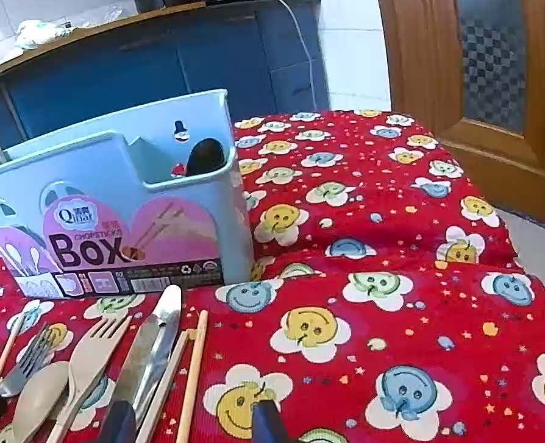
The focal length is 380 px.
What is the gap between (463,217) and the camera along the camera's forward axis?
26.3cm

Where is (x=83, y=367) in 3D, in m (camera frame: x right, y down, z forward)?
(-0.099, 0.075, 0.168)

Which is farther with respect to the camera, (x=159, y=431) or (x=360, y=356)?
(x=360, y=356)

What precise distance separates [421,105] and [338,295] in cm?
139.2

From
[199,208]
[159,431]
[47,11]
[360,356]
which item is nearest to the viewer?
[159,431]

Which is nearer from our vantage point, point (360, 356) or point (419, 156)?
point (360, 356)

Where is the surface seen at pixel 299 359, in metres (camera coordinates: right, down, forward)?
(0.014, 0.064, 0.168)

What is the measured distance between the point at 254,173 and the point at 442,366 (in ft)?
0.79

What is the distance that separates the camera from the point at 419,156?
360 millimetres

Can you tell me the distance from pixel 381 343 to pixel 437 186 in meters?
0.18

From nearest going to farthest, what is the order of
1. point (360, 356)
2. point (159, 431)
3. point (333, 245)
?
point (159, 431), point (360, 356), point (333, 245)

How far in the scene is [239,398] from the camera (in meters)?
0.15

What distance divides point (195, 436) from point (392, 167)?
28.7cm

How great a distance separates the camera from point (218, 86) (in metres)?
1.10

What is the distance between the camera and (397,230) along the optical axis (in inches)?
10.27

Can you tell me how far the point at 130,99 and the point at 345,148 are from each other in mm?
683

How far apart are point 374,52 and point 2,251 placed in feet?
4.94

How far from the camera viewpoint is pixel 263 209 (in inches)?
11.41

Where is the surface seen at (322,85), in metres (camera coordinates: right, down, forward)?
(0.235, -0.602, 1.559)

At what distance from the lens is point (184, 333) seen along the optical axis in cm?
18.4

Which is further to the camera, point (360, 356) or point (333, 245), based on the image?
point (333, 245)

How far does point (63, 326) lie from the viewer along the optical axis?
204mm

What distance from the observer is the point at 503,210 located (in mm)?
1321
